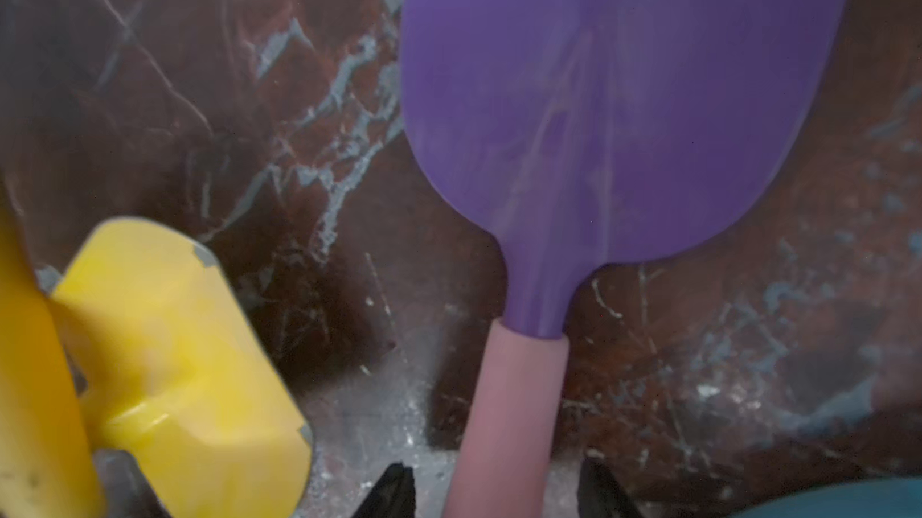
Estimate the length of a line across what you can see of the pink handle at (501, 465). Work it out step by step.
Actual span ≈ 1.9 cm
Opposite edges: (458, 458), (547, 473)
Apparent span = √((547 - 458)² + (473 - 458)²) = 90 px
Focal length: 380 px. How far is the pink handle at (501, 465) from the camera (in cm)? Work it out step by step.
Depth = focal length · actual span / apparent span = 380 · 1.9 / 90 = 8.0 cm
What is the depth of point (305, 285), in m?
0.102
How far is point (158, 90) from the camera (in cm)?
9.7
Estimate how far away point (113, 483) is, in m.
0.137
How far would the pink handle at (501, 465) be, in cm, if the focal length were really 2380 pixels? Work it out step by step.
Depth = focal length · actual span / apparent span = 2380 · 1.9 / 90 = 50.2 cm
